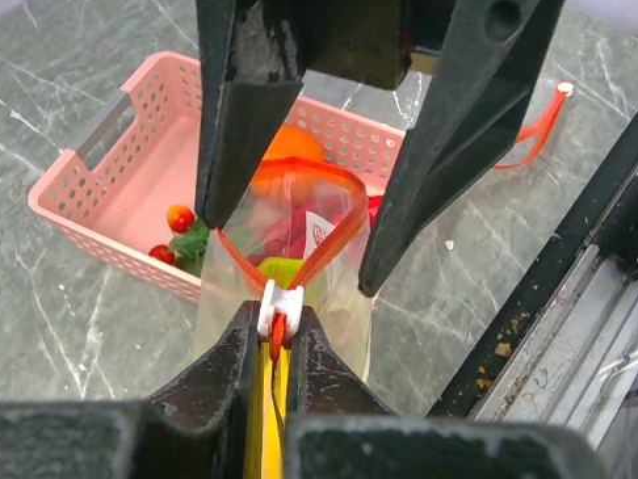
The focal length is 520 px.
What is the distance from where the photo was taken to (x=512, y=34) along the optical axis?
119mm

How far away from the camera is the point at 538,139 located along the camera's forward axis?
0.560m

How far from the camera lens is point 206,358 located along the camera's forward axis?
0.100m

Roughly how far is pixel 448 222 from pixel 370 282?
385mm

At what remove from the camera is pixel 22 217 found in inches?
19.68

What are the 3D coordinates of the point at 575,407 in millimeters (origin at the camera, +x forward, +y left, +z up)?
(427, -214, -140)

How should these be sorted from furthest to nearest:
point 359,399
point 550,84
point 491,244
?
1. point 550,84
2. point 491,244
3. point 359,399

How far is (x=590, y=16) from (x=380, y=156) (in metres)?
0.425

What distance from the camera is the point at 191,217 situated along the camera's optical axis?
45.7 cm

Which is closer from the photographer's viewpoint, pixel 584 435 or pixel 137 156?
pixel 584 435

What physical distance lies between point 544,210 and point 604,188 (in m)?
0.082

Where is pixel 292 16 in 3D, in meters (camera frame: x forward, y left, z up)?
(0.173, 0.009, 0.075)

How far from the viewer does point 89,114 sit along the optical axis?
57.2 centimetres

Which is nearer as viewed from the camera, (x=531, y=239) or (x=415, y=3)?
(x=415, y=3)

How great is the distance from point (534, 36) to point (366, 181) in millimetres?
382

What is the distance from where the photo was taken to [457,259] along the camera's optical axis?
1.622ft

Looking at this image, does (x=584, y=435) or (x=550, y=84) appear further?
(x=550, y=84)

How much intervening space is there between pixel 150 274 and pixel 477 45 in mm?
369

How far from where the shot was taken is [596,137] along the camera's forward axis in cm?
58.2

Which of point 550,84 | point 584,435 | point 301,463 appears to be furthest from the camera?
point 550,84

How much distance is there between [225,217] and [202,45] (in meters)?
0.055

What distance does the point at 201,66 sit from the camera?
151mm

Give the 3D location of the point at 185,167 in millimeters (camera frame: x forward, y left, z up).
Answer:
(535, 139, 75)
